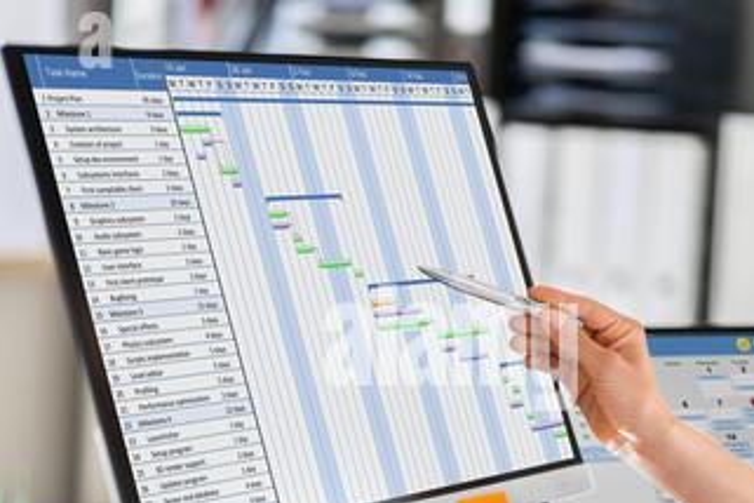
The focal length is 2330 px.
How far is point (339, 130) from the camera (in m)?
1.943
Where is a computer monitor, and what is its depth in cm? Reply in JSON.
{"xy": [287, 297], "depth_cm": 186.4}
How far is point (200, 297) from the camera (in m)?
1.815
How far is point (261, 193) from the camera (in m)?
1.872
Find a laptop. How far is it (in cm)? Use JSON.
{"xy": [722, 407], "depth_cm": 225.8}
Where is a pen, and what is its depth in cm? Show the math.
Location: (482, 290)
Edges: (419, 269), (541, 311)
Apparent span = sqrt((541 - 419)^2 + (311 - 269)^2) = 129 px
True span ≈ 10.9 cm
Distance = focal length * true span / apparent span = 2330 * 10.9 / 129 = 196.9 cm
